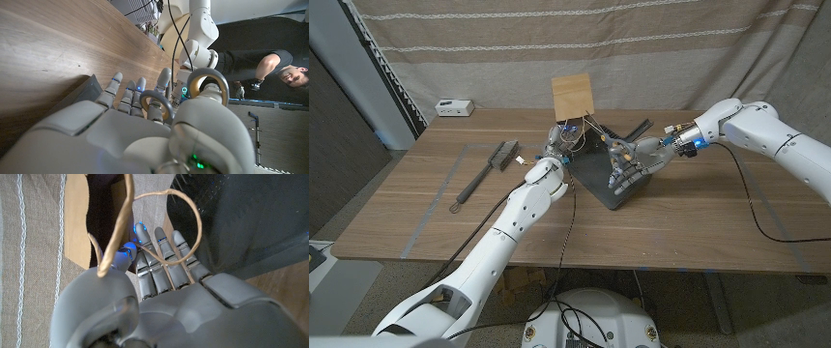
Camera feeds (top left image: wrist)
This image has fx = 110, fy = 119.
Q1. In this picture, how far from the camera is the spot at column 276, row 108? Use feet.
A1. 4.9

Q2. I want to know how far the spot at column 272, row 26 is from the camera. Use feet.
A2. 4.9

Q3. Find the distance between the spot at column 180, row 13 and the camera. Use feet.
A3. 5.2

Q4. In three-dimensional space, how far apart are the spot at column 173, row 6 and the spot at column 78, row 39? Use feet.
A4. 5.7

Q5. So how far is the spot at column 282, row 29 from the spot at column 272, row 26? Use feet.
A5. 0.4

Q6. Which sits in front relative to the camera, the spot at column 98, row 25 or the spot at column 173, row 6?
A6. spot at column 98, row 25

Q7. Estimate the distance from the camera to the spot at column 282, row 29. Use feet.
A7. 4.8

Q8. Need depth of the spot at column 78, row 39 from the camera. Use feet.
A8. 0.7

